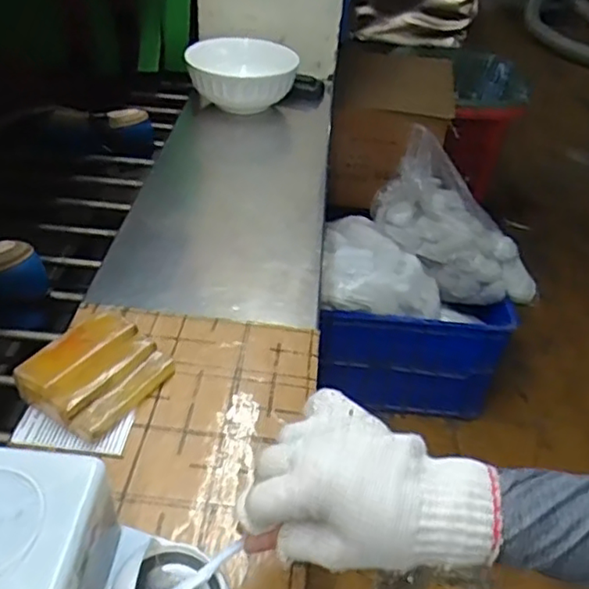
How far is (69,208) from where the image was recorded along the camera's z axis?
2.791 ft

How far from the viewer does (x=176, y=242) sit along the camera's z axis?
73.1 centimetres

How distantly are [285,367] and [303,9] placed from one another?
0.73 m

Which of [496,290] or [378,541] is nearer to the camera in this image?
[378,541]

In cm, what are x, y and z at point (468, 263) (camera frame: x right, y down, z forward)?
(40.1, -7.1, 143.5)

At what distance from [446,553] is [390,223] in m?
1.15

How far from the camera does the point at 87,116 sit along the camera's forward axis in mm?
948

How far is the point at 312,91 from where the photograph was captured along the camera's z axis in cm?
107.8

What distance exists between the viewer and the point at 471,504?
34.1 centimetres

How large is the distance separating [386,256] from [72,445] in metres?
1.02

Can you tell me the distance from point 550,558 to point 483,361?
1154 mm

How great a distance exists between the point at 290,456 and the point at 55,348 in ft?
0.81

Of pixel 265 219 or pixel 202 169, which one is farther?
pixel 202 169

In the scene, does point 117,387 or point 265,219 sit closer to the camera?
point 117,387

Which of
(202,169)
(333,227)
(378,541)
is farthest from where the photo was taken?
(333,227)

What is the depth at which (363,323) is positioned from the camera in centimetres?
140.0

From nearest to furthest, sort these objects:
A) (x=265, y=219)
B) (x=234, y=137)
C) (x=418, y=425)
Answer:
1. (x=265, y=219)
2. (x=234, y=137)
3. (x=418, y=425)

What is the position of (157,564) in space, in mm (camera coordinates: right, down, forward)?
(-85, 168, 387)

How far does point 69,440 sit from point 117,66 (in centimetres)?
82.9

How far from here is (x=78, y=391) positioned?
1.595 ft

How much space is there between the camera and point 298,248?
2.394ft

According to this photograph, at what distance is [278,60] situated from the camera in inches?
40.97

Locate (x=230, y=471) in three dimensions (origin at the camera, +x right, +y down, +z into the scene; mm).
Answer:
(-49, 134, 471)
